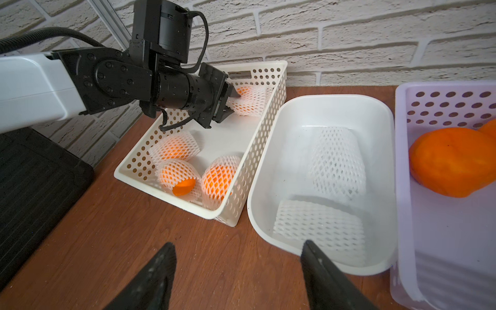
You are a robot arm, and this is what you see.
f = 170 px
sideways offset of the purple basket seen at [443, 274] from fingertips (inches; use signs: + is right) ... 8.5
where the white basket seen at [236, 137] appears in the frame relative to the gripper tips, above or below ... above
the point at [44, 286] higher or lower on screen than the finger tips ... lower
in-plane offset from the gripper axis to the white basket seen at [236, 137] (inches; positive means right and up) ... -0.4, -2.4
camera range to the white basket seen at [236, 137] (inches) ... 15.6
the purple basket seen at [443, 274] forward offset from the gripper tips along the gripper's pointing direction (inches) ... 2.0
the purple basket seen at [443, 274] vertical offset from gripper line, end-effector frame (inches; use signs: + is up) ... -4.1
